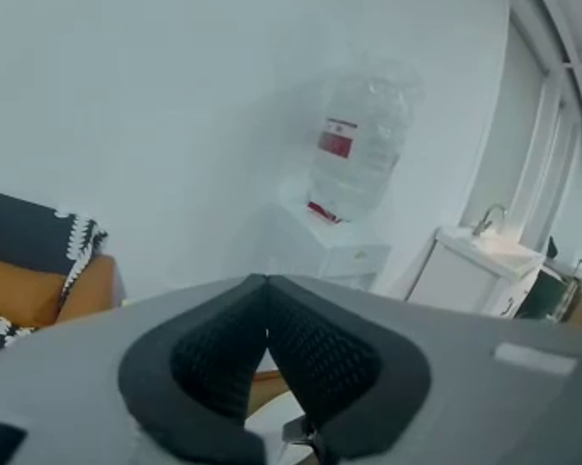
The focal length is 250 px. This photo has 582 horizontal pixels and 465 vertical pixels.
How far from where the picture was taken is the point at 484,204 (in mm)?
1927

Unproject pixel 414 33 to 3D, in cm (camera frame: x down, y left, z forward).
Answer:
(-80.0, -56.0, 81.9)

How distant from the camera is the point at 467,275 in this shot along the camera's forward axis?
1336 millimetres

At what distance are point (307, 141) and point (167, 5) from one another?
0.633 meters

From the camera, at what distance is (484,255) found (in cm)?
124.8

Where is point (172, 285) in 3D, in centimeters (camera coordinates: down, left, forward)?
(21.7, 43.6, 93.4)

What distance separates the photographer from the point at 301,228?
0.789 m

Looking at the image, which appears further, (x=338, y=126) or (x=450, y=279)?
(x=450, y=279)

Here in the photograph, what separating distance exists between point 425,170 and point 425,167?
1.9 cm

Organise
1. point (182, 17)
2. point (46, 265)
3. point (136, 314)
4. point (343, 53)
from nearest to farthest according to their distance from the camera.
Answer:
point (136, 314) < point (182, 17) < point (46, 265) < point (343, 53)

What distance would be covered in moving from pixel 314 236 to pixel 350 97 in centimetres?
42.0

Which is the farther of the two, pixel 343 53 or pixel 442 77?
pixel 442 77

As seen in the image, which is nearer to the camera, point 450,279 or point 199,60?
point 199,60

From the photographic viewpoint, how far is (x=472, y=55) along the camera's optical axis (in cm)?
102.4

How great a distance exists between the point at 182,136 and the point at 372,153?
565 millimetres

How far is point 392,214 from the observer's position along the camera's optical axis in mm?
1223

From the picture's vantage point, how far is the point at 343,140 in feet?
2.269

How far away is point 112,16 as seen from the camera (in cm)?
42.9

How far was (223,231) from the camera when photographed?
900 mm

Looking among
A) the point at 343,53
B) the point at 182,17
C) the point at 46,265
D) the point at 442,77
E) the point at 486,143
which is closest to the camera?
the point at 182,17

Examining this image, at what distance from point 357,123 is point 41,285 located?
1.031m

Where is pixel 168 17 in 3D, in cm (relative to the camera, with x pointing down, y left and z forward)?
(-57.8, 34.1, 49.3)

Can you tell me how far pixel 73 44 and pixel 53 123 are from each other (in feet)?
0.776
